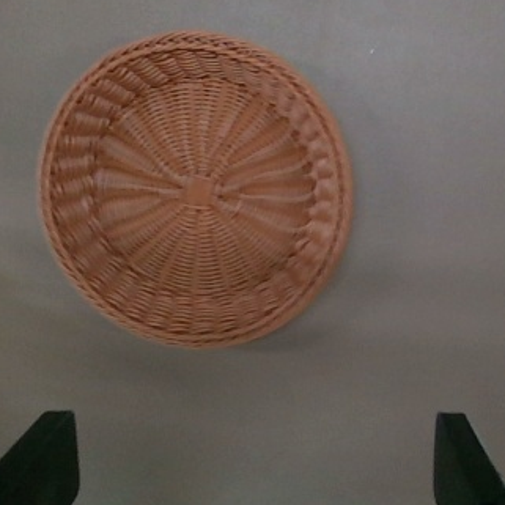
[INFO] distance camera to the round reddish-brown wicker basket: 60.3cm.
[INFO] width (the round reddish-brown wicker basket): 29.0cm.
